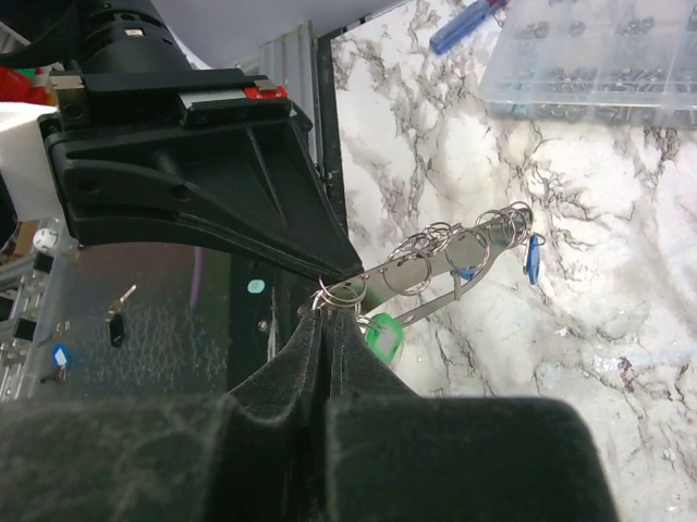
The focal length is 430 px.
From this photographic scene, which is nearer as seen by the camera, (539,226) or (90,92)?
(90,92)

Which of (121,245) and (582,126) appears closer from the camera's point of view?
(582,126)

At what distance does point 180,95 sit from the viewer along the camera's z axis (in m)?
0.17

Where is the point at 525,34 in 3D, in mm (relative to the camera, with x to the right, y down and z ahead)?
(180, -239, 438)

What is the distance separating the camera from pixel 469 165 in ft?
1.41

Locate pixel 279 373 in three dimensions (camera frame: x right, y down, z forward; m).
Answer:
(-0.015, 0.023, 0.088)

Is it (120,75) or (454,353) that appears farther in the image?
(454,353)

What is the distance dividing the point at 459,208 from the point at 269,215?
27.2 centimetres

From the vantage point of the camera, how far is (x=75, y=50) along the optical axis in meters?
0.19

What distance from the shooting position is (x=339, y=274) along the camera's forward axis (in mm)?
189

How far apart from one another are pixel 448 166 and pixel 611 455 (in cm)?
28.9

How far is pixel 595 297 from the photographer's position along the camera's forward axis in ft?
1.09

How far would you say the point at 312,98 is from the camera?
583 millimetres

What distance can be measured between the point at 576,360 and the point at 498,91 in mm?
255

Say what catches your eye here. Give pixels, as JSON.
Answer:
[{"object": "keyring", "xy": [420, 244]}, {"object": "green tag", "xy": [384, 334]}, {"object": "blue key", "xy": [532, 260]}]

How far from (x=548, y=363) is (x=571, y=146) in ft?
0.67

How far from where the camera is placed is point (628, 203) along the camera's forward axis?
34.9cm

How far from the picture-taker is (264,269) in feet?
1.62
